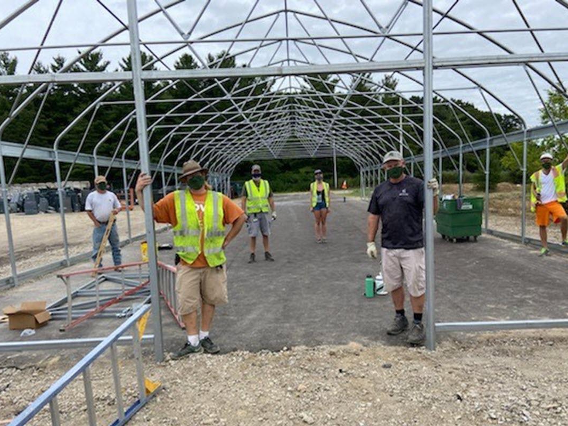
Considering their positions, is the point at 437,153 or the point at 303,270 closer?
the point at 303,270

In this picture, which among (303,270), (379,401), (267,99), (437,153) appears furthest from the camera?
(267,99)

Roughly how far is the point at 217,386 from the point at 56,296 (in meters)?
4.88

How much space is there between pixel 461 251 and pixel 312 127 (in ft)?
42.1

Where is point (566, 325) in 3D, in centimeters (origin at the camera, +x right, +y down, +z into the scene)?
(290, 115, 448)

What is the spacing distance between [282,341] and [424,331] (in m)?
1.52

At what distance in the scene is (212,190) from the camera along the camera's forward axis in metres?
4.94

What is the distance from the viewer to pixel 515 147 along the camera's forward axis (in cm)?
2256

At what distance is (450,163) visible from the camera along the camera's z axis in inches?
1805

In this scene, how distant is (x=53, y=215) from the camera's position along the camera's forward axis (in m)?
27.5

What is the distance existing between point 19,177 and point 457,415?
47017 millimetres

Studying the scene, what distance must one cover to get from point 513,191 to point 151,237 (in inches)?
1213

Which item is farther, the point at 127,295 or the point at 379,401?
the point at 127,295

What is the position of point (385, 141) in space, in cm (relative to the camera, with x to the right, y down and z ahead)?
(531, -374, 2298)

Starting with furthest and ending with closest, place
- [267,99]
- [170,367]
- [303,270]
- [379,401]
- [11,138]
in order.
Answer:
[11,138]
[267,99]
[303,270]
[170,367]
[379,401]

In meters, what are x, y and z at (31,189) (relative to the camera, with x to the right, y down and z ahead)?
(-19.93, -1.83, 35.18)

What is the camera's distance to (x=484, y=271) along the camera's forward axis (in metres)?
7.77

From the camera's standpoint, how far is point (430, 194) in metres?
4.41

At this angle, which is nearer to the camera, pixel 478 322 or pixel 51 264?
pixel 478 322

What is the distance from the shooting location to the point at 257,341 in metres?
4.89

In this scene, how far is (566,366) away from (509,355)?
47cm

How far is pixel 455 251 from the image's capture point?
990 cm

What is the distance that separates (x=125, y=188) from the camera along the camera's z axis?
1239 cm
